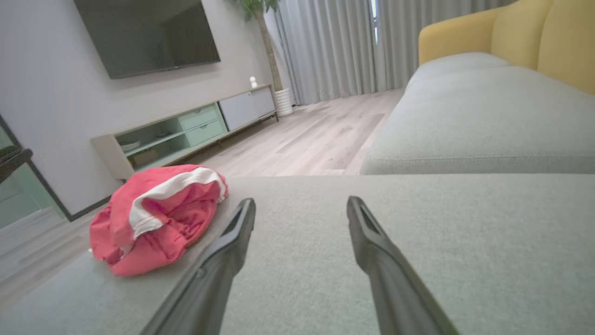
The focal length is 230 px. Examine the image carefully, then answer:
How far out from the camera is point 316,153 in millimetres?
1663

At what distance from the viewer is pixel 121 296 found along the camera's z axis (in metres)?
0.275

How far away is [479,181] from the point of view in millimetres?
306

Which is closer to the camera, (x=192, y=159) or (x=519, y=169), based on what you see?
(x=519, y=169)

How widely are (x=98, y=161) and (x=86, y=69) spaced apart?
0.696 meters

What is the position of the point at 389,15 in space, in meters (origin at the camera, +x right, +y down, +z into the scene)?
(1.167, -2.170, 2.851)

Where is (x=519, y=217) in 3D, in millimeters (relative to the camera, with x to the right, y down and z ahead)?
(223, 31, 223)

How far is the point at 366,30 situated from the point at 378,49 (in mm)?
292

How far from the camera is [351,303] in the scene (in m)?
0.189

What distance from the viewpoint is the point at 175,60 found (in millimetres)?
2164

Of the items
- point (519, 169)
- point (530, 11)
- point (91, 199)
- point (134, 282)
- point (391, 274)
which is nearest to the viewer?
point (391, 274)

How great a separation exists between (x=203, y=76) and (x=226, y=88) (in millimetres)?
323

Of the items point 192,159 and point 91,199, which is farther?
point 192,159

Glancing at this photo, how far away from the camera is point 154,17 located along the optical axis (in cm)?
198.3

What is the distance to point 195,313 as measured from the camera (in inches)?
2.45

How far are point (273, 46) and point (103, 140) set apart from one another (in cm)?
272.7

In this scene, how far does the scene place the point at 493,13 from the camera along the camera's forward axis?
182.6 cm

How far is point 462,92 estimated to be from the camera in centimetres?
74.6

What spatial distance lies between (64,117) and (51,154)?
284 mm

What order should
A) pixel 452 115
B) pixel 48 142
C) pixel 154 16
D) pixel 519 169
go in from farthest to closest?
1. pixel 154 16
2. pixel 48 142
3. pixel 452 115
4. pixel 519 169

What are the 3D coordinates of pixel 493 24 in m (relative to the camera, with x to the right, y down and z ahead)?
(1.643, -1.354, 1.824)

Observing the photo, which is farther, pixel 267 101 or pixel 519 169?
pixel 267 101

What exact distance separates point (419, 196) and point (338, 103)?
3.257 metres
